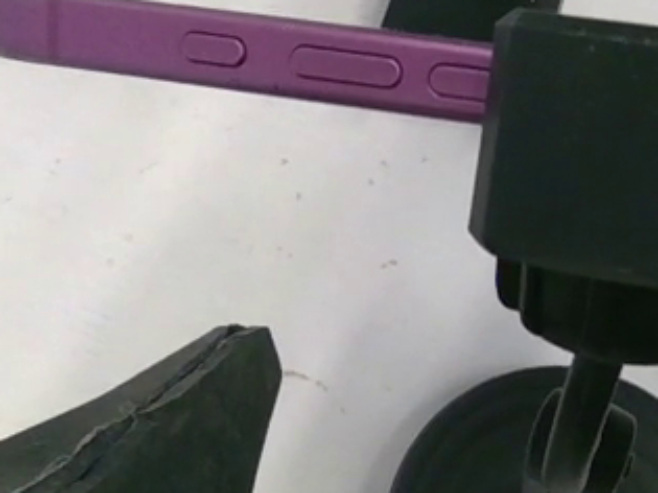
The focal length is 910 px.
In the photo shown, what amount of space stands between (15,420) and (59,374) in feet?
0.069

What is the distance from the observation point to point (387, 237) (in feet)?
1.132

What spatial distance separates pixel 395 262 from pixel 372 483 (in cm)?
8.1

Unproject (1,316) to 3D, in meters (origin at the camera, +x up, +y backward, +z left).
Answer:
(-0.026, -0.366, 0.120)

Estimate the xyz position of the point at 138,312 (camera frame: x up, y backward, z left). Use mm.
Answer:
(-24, -354, 68)

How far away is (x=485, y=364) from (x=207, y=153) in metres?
0.143

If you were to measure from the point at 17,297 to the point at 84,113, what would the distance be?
8.2 cm

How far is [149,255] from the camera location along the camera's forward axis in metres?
0.363

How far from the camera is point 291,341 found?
1.103 feet

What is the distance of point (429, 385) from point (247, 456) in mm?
182

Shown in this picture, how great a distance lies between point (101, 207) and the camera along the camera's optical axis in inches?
14.84

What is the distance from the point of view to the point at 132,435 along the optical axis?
0.334 ft

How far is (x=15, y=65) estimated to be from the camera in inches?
16.34

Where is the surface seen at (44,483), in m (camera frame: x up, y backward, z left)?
(-0.022, -0.089, 0.025)

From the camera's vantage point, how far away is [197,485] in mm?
121

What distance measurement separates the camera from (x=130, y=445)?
10.0 centimetres

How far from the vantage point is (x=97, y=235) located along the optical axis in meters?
0.372

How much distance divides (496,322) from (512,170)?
0.756 feet
